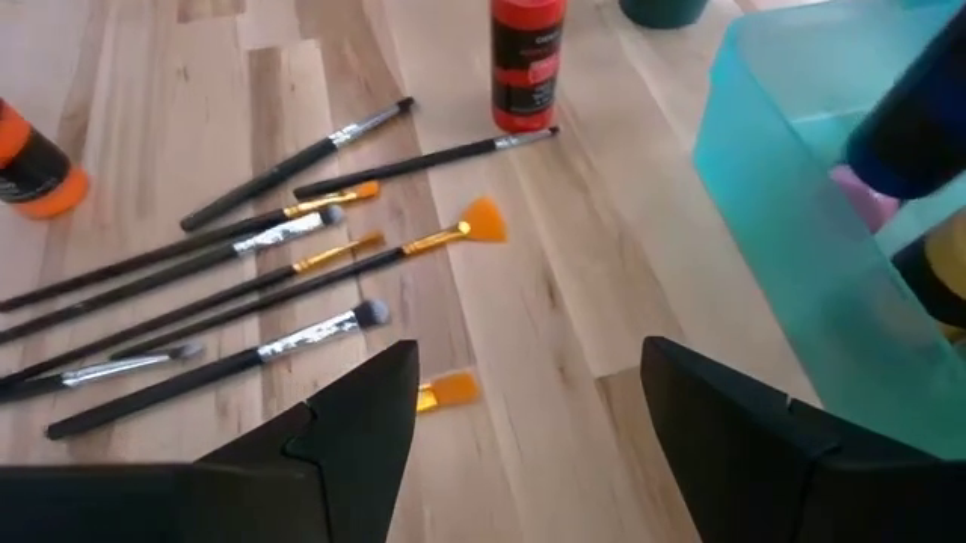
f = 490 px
To push the orange bottle located at x=41, y=181 off the farther of the photo's left and right edges, which side of it do I poke, left or right?
Left

If someone said the red bottle located at x=518, y=27 is to the right of the orange bottle located at x=41, y=181 in this photo, would they be wrong?
No

